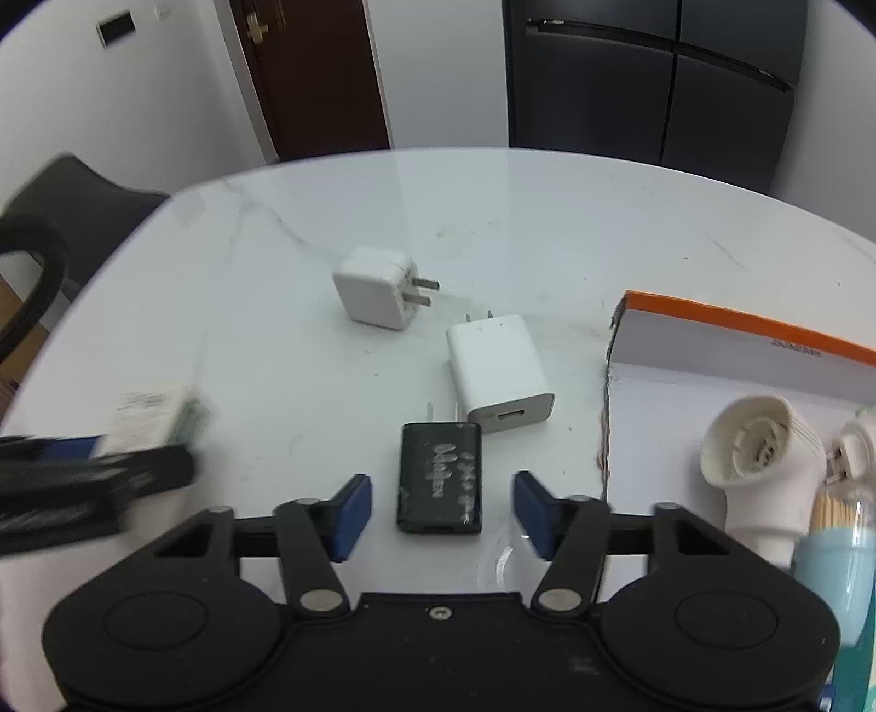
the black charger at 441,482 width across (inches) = 1.3
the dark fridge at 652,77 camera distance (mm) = 745
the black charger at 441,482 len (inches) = 1.9
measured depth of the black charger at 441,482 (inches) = 6.4
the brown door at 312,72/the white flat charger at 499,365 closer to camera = white flat charger
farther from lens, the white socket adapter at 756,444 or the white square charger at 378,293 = white square charger
